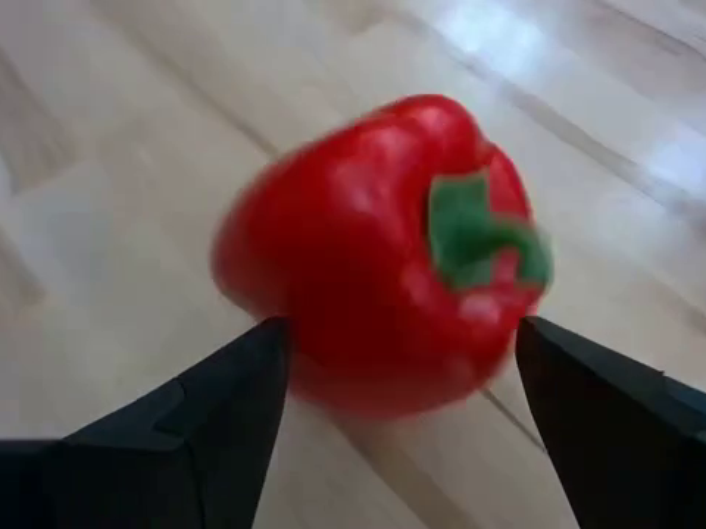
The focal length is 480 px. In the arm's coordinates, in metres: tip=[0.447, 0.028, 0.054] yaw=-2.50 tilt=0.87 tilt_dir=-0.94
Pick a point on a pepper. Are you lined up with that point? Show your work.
Pepper: pixel (380, 247)
Where the gripper would land if lowered straight down: (415, 342)
Offset right in the image ≈ -0.008 m
Offset up in the image ≈ 0.012 m
Image right, in the arm's axes = (cos(yaw), sin(yaw)) = (cos(-2.50), sin(-2.50)) = (-0.801, -0.598)
Image up, in the arm's axes = (-sin(yaw), cos(yaw)) = (0.598, -0.801)
Move = offset right × image right + offset up × image up = -0.008 × (-0.801, -0.598) + 0.012 × (0.598, -0.801) = (0.014, -0.005) m
Goal = tip + move = (0.447, 0.028) + (0.014, -0.005) = (0.461, 0.023) m
Distance to move = √(0.014² + (-0.005)²) = 0.015 m
Lined up (within 0.02 m)? 0.015 < 0.02, so yes
